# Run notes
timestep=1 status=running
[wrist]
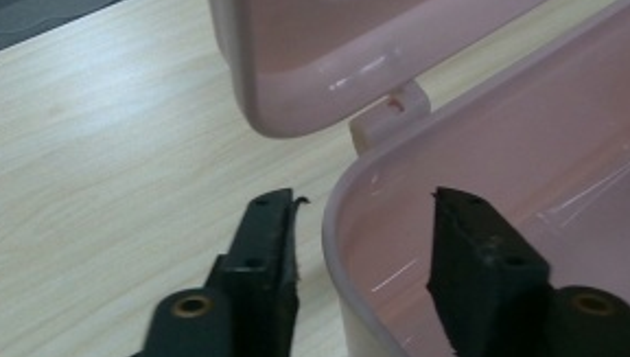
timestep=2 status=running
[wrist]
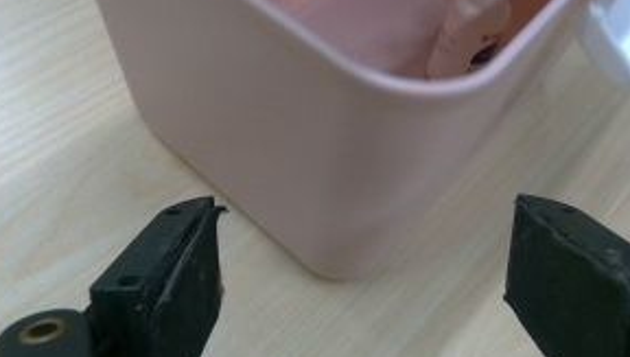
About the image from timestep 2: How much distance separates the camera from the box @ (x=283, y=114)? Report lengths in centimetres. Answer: 12.9 cm
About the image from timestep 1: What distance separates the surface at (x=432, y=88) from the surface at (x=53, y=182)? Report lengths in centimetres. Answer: 23.2 cm
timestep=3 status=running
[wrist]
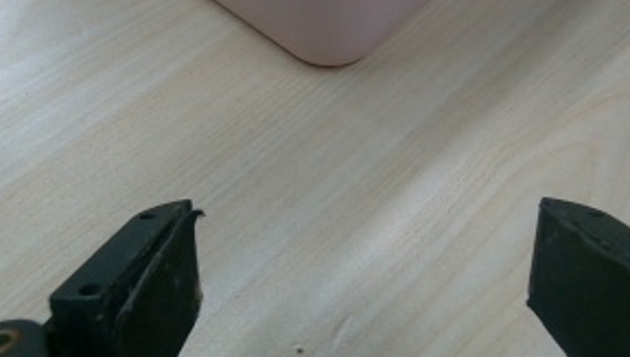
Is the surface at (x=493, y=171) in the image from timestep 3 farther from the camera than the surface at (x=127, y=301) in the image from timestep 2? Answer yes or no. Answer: yes
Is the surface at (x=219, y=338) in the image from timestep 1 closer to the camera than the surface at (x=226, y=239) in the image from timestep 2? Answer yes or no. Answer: yes
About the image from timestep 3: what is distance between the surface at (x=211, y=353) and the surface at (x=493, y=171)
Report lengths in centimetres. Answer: 10.3 cm
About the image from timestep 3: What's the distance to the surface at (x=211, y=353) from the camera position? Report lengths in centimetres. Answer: 12.5 cm
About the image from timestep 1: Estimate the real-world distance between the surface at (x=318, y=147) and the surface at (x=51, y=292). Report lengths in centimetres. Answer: 15.8 cm
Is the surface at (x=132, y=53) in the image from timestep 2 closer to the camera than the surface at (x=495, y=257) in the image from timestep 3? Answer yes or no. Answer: no
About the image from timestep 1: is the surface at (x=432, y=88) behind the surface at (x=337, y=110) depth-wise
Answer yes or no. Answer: yes
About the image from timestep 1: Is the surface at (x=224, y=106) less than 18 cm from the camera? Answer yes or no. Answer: no
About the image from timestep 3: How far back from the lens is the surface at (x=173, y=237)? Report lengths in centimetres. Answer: 8.5 cm
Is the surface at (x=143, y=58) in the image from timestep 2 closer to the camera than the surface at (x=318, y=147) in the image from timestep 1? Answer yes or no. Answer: yes
